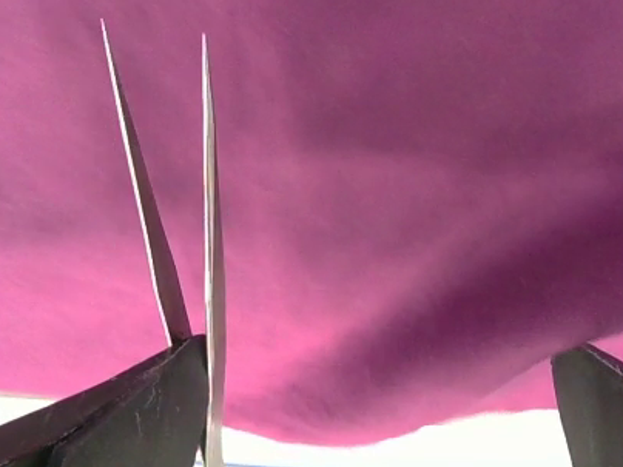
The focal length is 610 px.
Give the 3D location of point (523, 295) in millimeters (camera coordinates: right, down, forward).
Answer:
(63, 18, 173)

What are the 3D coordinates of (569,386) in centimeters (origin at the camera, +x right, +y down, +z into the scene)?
(5.7, 3.4, 12.6)

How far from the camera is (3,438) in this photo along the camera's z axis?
87 mm

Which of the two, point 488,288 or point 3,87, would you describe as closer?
point 3,87

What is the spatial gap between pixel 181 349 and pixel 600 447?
88 millimetres

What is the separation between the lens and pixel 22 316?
0.237 meters

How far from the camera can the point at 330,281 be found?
18.8 centimetres

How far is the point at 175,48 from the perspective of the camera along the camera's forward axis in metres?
0.132

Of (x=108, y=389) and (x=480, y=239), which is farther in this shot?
(x=480, y=239)

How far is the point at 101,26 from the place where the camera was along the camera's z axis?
0.431 feet

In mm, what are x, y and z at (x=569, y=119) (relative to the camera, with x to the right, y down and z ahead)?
(56, -25, 127)

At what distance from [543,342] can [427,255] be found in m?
0.052

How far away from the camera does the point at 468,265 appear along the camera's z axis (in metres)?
0.171

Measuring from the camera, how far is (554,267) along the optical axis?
0.525ft

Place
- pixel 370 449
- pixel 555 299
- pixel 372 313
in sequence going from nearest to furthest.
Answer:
1. pixel 555 299
2. pixel 372 313
3. pixel 370 449

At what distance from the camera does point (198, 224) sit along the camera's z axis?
176mm

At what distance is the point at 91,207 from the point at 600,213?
0.450 feet

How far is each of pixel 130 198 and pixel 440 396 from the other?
0.133 meters

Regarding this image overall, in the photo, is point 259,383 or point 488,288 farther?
point 259,383

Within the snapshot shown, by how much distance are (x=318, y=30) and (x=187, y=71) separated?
0.031 metres

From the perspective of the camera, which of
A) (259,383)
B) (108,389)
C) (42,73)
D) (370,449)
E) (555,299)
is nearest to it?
(108,389)

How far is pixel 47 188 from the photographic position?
0.175m

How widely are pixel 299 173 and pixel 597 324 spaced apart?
3.79 inches
